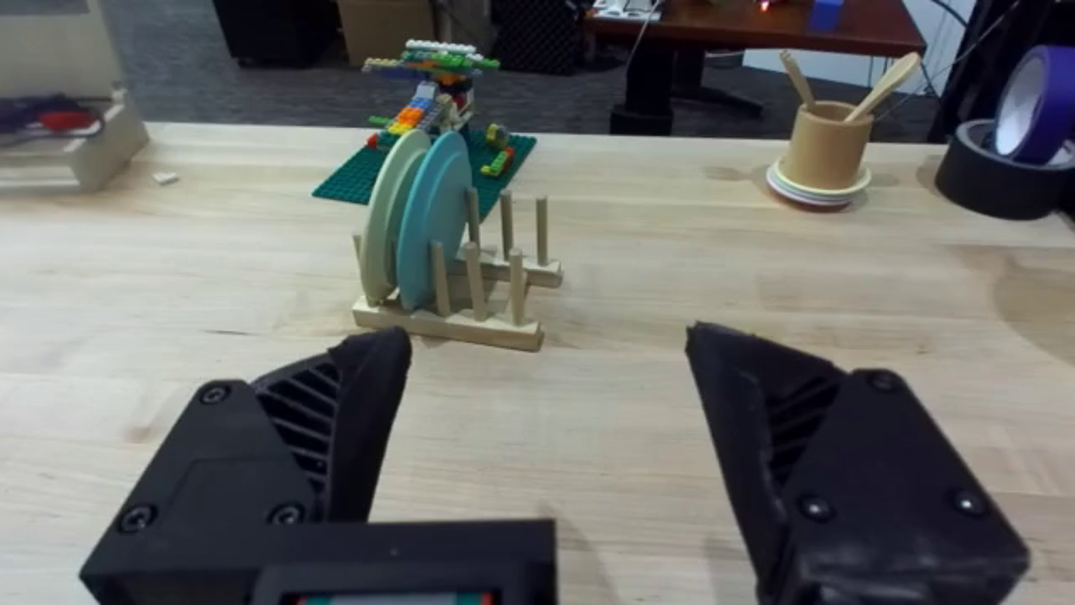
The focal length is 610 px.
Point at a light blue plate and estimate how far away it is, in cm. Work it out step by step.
Position in the image: (434, 217)
Edge pixels: (410, 308), (458, 132)
Apparent size = √((458 − 410)² + (308 − 132)²) = 182 px
True size ≈ 11.3 cm
Distance from the camera = focal length × true size / apparent size = 610 × 11.3 / 182 = 37.9 cm
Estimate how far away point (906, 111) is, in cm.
271.9
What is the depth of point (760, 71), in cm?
310.0
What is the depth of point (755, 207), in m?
0.53
